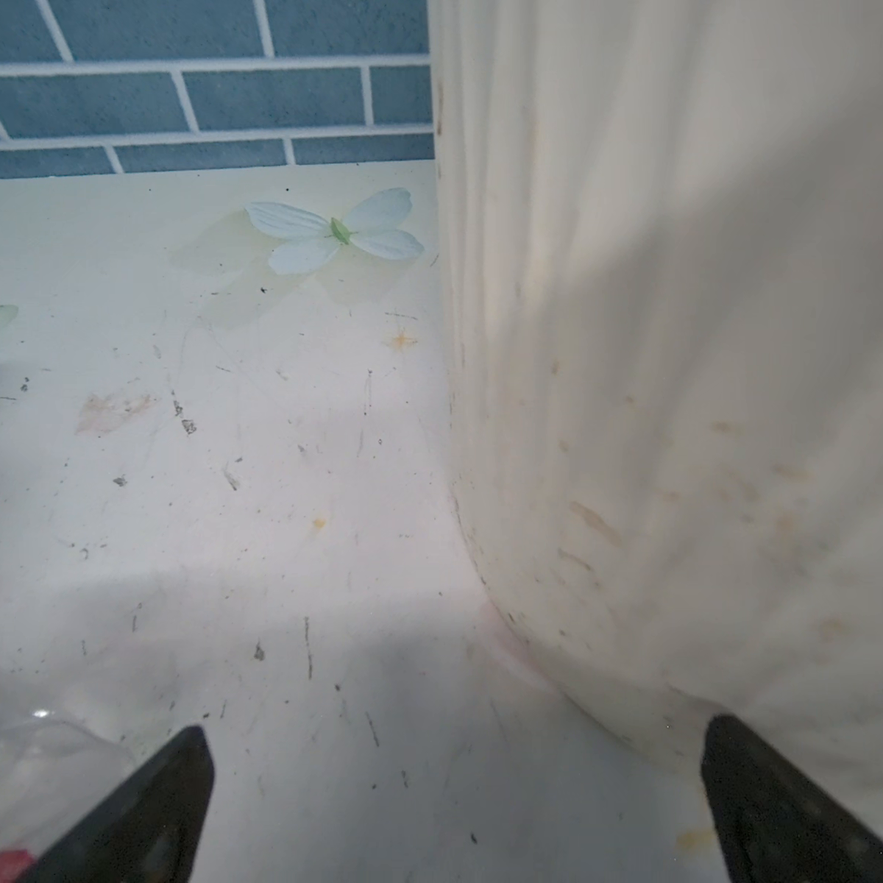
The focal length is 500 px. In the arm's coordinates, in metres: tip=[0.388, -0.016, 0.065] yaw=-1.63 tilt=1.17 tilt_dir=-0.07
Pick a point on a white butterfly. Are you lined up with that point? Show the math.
White butterfly: at (338, 233)
Spot straight below the gripper: (443, 797)
Error right in the picture ≈ -0.066 m
Error up in the picture ≈ 0.278 m
Picture right, in the arm's axes = (cos(yaw), sin(yaw)) = (cos(-1.63), sin(-1.63)) = (-0.059, -0.998)
Picture up, in the arm's axes = (-sin(yaw), cos(yaw)) = (0.998, -0.059)
Move = error right × picture right + error up × picture up = -0.066 × (-0.059, -0.998) + 0.278 × (0.998, -0.059) = (0.281, 0.049) m
Target = tip + move = (0.388, -0.016) + (0.281, 0.049) = (0.669, 0.033) m
Distance to move = √(0.281² + 0.049²) = 0.285 m
Lined up (within 0.02 m)? 0.285 ≥ 0.02, so no
